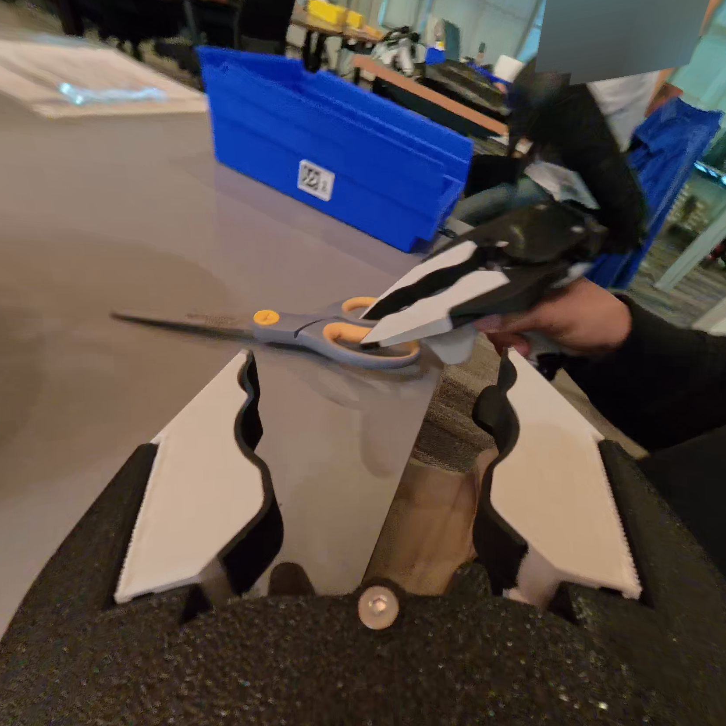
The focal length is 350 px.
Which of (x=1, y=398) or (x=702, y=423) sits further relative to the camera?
(x=702, y=423)

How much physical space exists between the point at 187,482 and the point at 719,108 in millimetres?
7084

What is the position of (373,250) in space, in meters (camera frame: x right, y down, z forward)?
(0.015, -0.127, 0.412)

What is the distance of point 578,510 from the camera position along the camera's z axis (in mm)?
66

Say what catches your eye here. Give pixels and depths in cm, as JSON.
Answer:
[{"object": "grey table", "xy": [97, 234], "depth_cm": 29.2}]

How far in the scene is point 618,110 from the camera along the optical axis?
4.415ft

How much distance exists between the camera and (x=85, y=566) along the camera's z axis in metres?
0.061

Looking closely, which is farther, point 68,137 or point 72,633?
point 68,137

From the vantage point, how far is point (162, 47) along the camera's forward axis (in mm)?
1931

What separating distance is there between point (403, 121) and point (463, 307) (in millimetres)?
436

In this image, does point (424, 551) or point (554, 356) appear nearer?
point (424, 551)

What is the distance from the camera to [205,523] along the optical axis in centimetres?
6.8

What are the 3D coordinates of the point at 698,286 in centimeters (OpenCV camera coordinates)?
(357.4, -79.8, 358.8)

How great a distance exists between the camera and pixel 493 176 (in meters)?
1.718

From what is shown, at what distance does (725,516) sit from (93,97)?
0.733 m

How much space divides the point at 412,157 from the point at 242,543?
0.384 meters

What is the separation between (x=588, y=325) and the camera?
25.3cm

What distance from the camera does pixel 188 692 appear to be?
4.3 cm
